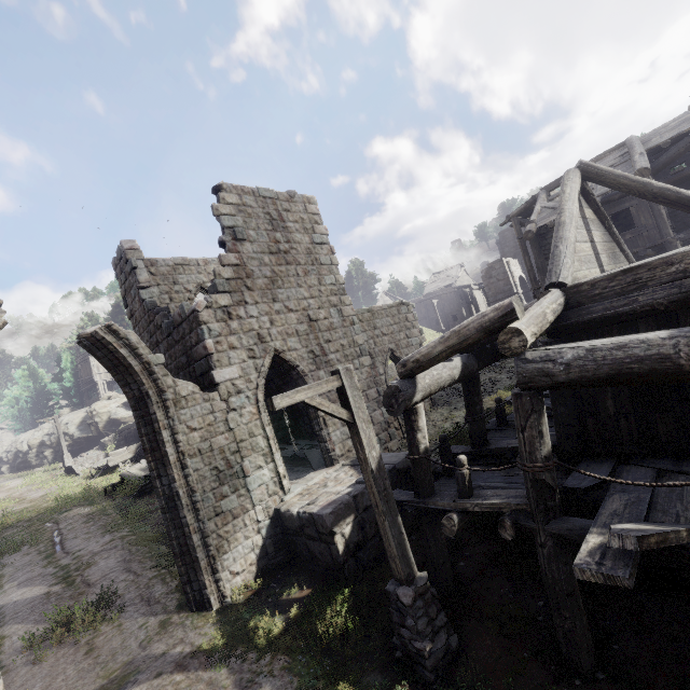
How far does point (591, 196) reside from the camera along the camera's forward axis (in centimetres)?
1016

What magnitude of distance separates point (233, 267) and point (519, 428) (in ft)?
28.7

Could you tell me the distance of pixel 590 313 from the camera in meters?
5.89

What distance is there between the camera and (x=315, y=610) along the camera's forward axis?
6.32 meters

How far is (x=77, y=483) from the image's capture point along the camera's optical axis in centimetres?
2280

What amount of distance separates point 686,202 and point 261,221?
12.0 meters

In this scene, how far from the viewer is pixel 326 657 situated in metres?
5.97

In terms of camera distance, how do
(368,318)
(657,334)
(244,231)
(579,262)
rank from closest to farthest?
(657,334), (579,262), (244,231), (368,318)

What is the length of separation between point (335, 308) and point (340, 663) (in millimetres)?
9745

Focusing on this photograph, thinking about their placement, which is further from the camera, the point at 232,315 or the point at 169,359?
the point at 169,359

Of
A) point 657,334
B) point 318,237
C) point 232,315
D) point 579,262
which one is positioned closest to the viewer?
point 657,334

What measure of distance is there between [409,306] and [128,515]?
15.9 meters

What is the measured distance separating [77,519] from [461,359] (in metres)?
18.5

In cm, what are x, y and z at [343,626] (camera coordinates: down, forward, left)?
(517, 633, 3)

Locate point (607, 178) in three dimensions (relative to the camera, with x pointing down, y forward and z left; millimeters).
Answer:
(-4511, 9344, -7110)

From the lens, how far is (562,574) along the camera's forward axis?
470 cm

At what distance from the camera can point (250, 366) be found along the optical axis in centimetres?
993

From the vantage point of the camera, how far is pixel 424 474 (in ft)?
21.7

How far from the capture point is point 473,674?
16.4ft

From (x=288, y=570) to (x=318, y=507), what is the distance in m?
2.04

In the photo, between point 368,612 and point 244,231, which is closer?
point 368,612

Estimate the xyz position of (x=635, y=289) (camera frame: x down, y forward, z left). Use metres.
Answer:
(-0.88, 5.48, -4.62)

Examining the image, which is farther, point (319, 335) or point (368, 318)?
point (368, 318)
